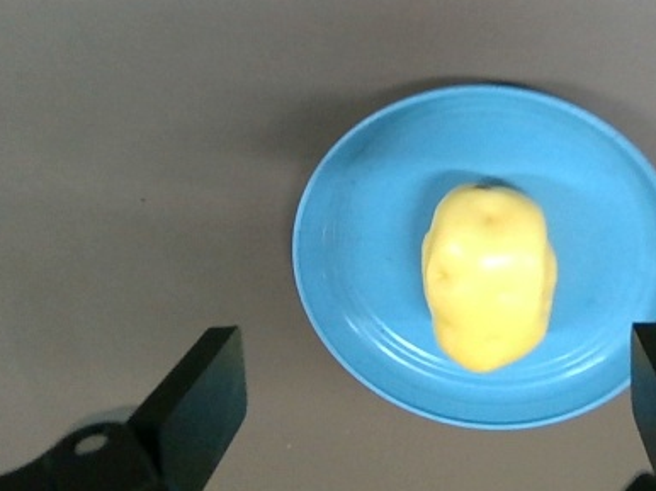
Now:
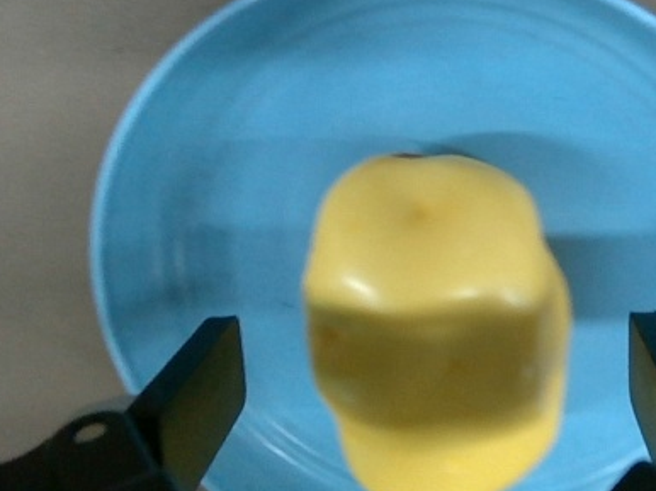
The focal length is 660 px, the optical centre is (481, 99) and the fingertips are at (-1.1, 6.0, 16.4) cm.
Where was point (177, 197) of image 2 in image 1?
[338, 194]
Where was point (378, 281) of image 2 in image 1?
[470, 251]
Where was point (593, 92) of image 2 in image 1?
[576, 156]
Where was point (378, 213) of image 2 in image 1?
[469, 217]
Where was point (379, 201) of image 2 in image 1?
[469, 211]
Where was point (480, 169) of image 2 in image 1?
[518, 196]
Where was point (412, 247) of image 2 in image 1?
[486, 235]
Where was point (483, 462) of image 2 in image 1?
[506, 345]
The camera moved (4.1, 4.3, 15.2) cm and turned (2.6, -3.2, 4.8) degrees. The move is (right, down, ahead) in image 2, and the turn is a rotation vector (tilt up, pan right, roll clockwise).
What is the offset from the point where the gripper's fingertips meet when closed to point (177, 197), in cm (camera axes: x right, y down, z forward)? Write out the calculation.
Match in image 1: (338, 194)
Lens distortion: small
Without the rotation = (338, 194) rotated by (-2.6, 3.2, -4.8) degrees = (385, 234)
Disparity in x = 385 - 177 = 208 px
Pixels from centre = 385 - 481 = -96 px
Depth = (focal length × move right - pixels from centre × move ahead) / disparity = (660 × 4.1 - (-96) × 15.2) / 208 = (2706 - (-1459.2)) / 208 = 4165.2 / 208 = 20.0 cm
Right of the camera = (x - centre x) × depth / focal length = (177 - 481) × 20.0 / 660 = -9.2 cm
Down from the camera = (y - centre y) × depth / focal length = (197 - 99) × 20.0 / 660 = 3.0 cm
Offset = (right, down, depth) - fingertips = (-9.2, 3.0, 20.0) - (-1.1, 6.0, 16.4) = (-8.1, -3.0, 3.6) cm
If I closed now, would that point be between the fingertips? no
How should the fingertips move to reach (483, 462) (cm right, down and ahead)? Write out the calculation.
Match in image 1: (506, 345)
Lens distortion: small
Without the rotation = (506, 345) rotated by (-2.6, 3.2, -4.8) degrees = (566, 376)
Disparity in y = 376 - 462 = -86 px
Pixels from centre = 376 - 99 = 277 px
Depth = (focal length × move down - pixels from centre × move ahead) / disparity = (660 × 4.3 - 277 × 15.2) / (-86) = (2838 - 4210.4) / (-86) = -1372.4 / (-86) = 16.0 cm
Right of the camera ≈ 0.0 cm
Down from the camera ≈ 9.0 cm
Offset = (right, down, depth) - fingertips = (0.0, 9.0, 16.0) - (-1.1, 6.0, 16.4) = (1.1, 3.0, -0.4) cm
If I closed now, would that point be between the fingertips? no
